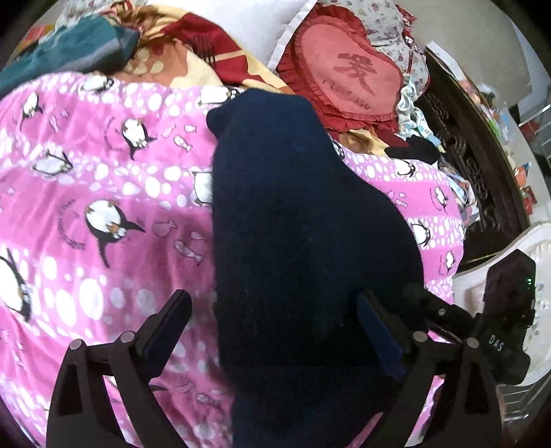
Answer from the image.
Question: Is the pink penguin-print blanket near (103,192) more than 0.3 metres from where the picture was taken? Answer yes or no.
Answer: no

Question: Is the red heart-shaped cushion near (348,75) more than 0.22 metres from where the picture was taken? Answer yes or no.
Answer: yes

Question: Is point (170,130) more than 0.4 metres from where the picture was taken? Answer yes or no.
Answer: no

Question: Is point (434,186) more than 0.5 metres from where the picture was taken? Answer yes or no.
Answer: no

